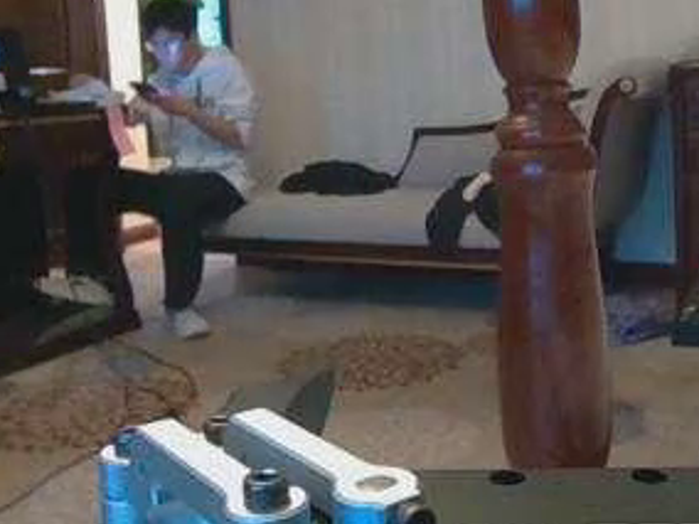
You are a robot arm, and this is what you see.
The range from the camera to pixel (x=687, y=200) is 10.5 feet.
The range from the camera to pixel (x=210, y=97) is 12.1 feet.
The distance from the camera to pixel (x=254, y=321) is 12.1 feet.
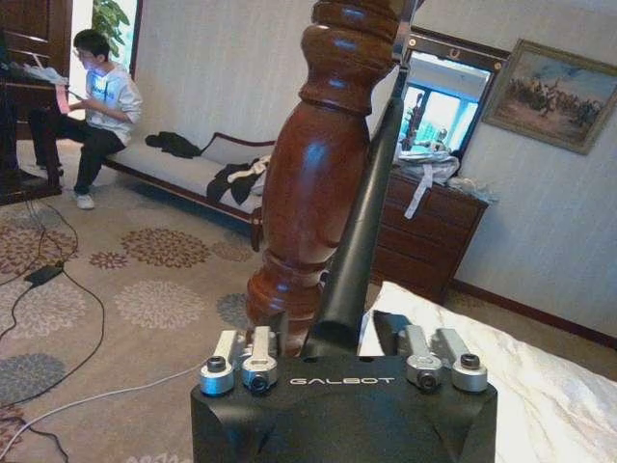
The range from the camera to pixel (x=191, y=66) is 11.2 feet.
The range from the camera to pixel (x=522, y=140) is 9.6 feet.
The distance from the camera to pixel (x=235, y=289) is 7.8 feet.
